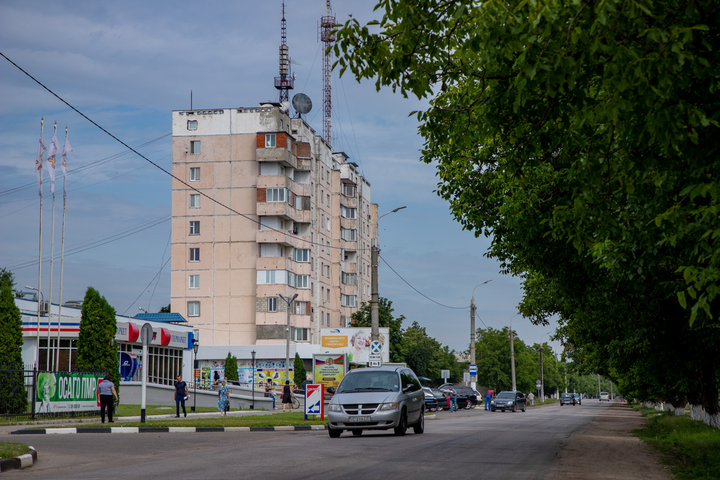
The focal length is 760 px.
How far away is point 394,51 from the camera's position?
7465mm

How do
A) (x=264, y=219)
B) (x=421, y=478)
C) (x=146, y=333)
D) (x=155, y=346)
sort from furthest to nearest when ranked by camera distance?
(x=264, y=219)
(x=155, y=346)
(x=146, y=333)
(x=421, y=478)

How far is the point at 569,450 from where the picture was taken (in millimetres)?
15773

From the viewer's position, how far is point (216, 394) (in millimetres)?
48938

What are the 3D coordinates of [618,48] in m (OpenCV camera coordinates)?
(1.98, -1.47, 5.85)

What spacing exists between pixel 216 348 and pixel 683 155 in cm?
6876

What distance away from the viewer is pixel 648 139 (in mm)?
7188

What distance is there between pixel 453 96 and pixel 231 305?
5984 cm

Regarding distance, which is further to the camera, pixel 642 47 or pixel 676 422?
pixel 676 422

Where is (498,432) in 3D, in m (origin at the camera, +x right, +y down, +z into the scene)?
(4.16, 5.78, 22.92)

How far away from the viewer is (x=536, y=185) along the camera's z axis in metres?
15.4

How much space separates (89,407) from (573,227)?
26174 mm

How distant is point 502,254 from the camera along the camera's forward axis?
1928 centimetres

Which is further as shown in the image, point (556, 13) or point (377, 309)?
point (377, 309)

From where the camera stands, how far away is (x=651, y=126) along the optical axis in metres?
6.10

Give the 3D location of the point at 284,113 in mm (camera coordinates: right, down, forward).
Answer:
(-7775, -12999, 78062)

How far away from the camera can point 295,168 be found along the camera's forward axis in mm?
77625

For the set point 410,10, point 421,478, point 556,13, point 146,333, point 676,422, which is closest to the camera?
point 556,13

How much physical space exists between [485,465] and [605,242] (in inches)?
176

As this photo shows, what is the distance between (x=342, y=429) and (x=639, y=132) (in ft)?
43.8

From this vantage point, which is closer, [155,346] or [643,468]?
[643,468]

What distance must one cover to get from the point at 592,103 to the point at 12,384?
81.9ft

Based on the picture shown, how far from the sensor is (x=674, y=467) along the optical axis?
43.3 ft
